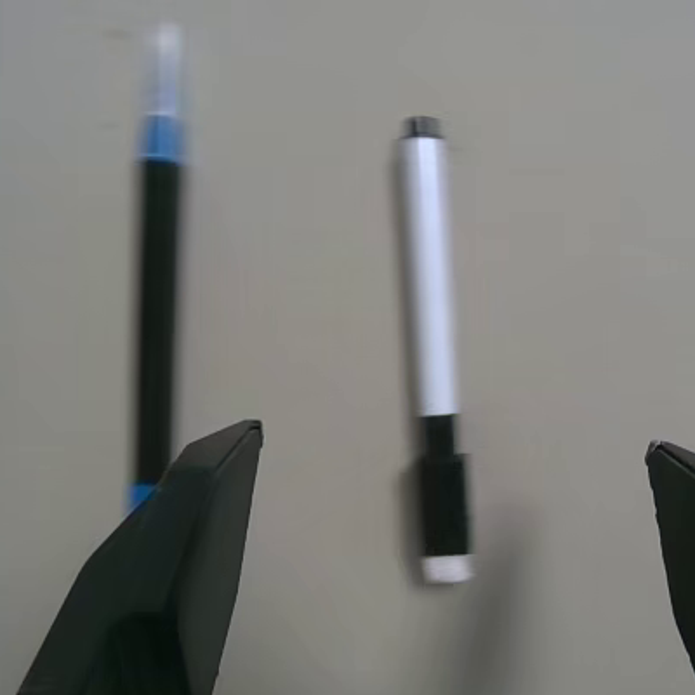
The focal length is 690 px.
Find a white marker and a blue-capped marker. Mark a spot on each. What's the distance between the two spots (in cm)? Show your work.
White marker: at (442, 478), depth ≈ 19.0 cm
Blue-capped marker: at (160, 143), depth ≈ 20.1 cm
Gap in the image plane ≈ 12.7 cm
Depth gap = 20.1 - 19.0 = 1.1 cm
Distance = sqrt(gap in the image plane^2 + depth gap^2) = sqrt(12.7^2 + 1.1^2) = 12.7 cm
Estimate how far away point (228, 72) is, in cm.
19.6
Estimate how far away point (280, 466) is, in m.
0.20
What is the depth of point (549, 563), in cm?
18.9
